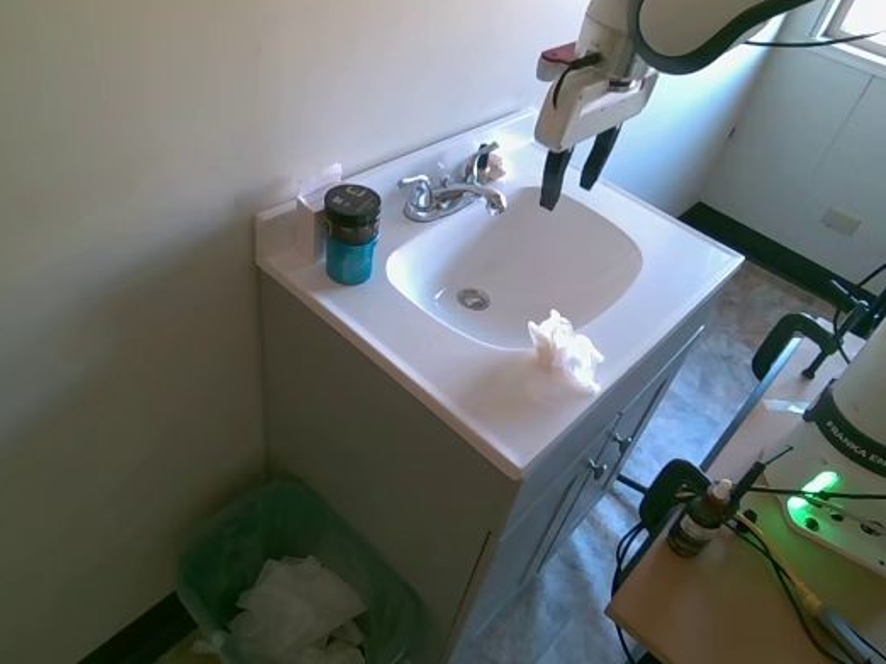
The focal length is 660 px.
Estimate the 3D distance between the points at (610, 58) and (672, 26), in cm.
13.8
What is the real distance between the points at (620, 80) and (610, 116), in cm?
5.4
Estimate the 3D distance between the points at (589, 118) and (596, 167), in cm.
12.7
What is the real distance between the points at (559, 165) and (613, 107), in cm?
9.0
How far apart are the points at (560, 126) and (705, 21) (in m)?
0.18
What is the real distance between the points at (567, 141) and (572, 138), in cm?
0.9
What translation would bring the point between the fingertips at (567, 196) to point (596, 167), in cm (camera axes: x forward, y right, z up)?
-0.2, 3.7, 3.7
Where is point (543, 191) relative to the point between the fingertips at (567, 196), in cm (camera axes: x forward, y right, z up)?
-4.2, -3.8, -0.1
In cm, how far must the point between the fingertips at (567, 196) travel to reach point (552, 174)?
7.6
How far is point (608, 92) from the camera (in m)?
0.74
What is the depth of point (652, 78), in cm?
79.4
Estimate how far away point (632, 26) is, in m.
0.60
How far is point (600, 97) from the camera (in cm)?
73.2
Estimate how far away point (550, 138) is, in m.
0.72
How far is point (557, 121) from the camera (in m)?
0.70
